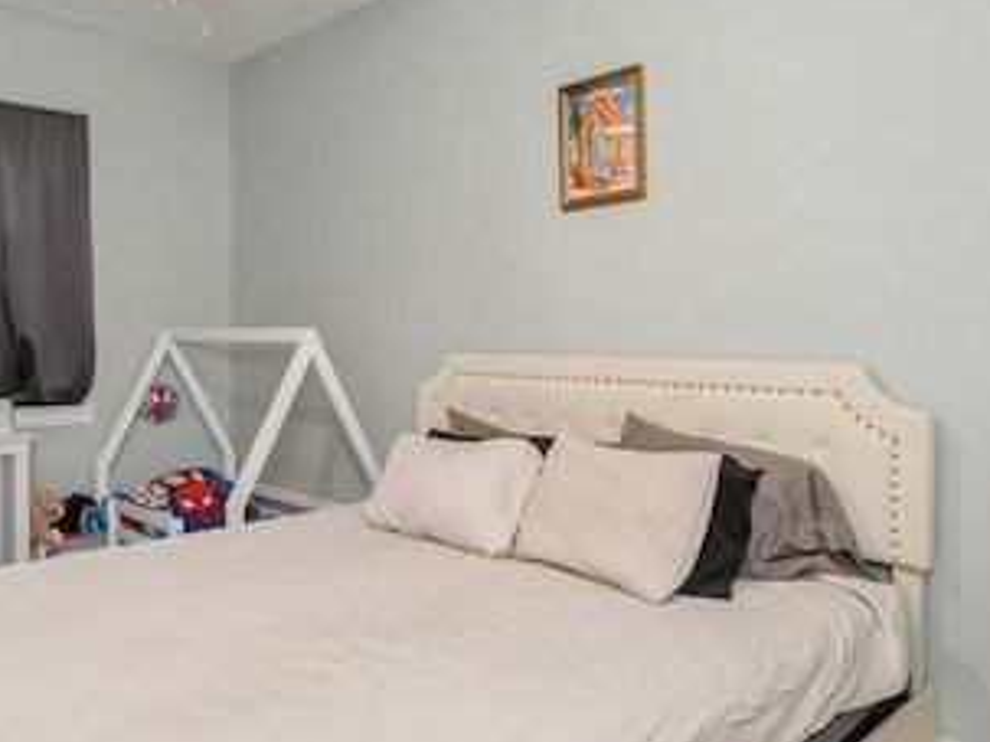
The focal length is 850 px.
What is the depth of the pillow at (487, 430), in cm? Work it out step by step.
Endpoints: (446, 420), (549, 450)
True size ≈ 37.2 cm
Apparent size = √((549 - 446)² + (450 - 420)²) = 107 px
Depth = focal length · true size / apparent size = 850 · 37.2 / 107 = 295.5 cm
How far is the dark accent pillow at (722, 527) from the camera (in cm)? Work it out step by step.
Endpoints: (746, 466), (706, 598)
True size ≈ 33.7 cm
Apparent size = √((746 - 706)² + (598 - 466)²) = 138 px
Depth = focal length · true size / apparent size = 850 · 33.7 / 138 = 207.6 cm
